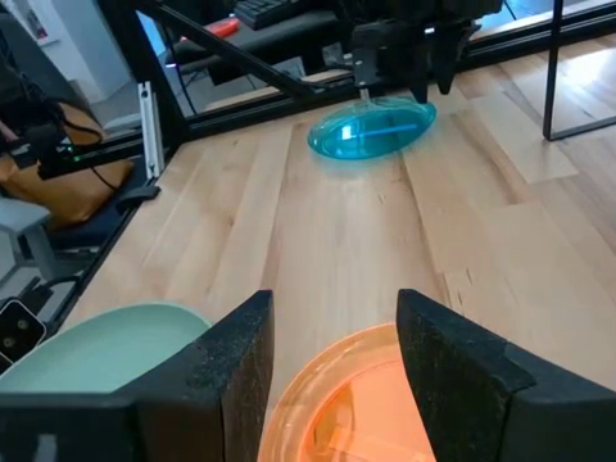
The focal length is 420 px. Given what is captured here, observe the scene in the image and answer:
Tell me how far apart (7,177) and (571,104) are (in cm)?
125.1

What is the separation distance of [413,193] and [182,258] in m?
0.231

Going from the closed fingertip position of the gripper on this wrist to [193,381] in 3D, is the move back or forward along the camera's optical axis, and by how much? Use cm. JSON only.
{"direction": "back", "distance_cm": 5.0}

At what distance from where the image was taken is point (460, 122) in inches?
18.65

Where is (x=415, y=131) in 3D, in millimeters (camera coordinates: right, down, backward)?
(122, -113, -475)

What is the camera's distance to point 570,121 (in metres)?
0.414

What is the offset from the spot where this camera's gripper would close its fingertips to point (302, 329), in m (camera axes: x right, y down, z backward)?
(-0.013, 0.050, -0.183)

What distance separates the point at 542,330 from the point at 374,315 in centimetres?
10.1

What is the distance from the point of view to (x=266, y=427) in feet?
0.773

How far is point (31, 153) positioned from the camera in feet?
2.312

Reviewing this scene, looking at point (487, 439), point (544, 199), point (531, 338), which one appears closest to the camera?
point (487, 439)

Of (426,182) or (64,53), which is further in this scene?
(64,53)

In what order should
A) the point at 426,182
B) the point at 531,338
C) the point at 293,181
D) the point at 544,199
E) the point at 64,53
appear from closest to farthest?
the point at 531,338
the point at 544,199
the point at 426,182
the point at 293,181
the point at 64,53

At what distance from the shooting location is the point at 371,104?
0.557 meters

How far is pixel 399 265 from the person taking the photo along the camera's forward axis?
1.046ft

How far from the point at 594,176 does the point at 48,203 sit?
122.8 cm

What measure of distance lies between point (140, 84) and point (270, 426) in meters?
0.561

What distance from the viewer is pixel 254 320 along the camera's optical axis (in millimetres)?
84

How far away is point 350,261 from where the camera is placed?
13.25 inches

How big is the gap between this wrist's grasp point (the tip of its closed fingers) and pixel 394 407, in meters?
0.144

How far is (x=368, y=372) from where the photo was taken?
246mm

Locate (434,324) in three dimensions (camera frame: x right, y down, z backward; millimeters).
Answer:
(25, 19, -84)

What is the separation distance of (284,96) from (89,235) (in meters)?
0.803

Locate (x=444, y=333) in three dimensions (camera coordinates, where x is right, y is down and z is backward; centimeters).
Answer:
(2.6, 1.9, -7.9)

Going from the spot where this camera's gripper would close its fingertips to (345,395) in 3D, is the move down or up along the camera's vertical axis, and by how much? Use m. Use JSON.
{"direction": "down", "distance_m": 0.076}

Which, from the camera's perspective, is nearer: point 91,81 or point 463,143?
point 463,143

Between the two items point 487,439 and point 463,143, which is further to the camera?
point 463,143
